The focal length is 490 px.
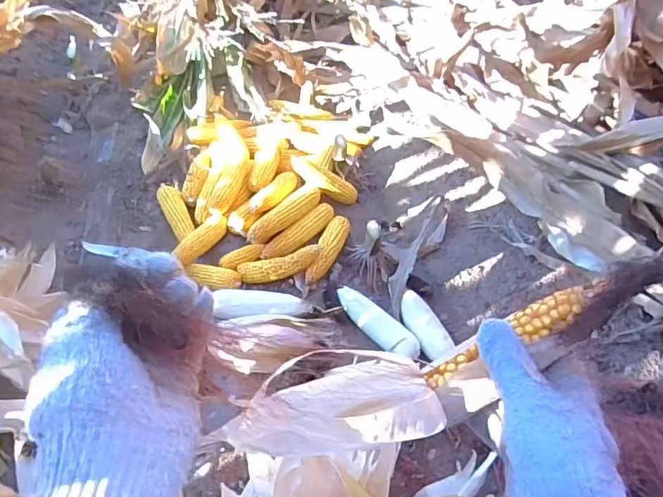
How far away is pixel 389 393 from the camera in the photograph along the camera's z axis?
35.9cm

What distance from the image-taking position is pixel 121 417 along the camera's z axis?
9.43 inches

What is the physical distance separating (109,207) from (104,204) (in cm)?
1.7

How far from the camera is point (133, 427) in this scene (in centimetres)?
24.2

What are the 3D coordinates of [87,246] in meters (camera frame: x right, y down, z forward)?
(-0.538, -0.006, 1.066)

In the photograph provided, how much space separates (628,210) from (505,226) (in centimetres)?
25.0

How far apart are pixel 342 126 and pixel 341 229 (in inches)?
15.95

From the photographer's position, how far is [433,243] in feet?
3.581

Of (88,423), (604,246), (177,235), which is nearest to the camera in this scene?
(88,423)

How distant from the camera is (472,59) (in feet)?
4.316

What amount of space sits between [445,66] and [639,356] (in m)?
0.796

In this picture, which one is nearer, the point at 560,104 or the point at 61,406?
the point at 61,406

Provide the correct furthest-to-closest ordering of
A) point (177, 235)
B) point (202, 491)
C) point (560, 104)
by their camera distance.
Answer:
1. point (560, 104)
2. point (177, 235)
3. point (202, 491)

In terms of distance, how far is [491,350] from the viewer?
1.111 ft

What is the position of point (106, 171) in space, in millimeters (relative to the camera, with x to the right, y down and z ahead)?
(-562, -192, 1212)

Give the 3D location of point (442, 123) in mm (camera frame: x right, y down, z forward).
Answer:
(287, -324, 1258)

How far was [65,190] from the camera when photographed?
1.179 m

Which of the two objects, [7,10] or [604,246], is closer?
[604,246]

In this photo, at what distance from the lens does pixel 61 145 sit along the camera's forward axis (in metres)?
1.335

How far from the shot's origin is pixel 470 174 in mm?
1208

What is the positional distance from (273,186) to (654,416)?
83.0cm

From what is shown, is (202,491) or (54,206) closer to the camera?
(202,491)

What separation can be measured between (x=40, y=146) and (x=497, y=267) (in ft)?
4.004
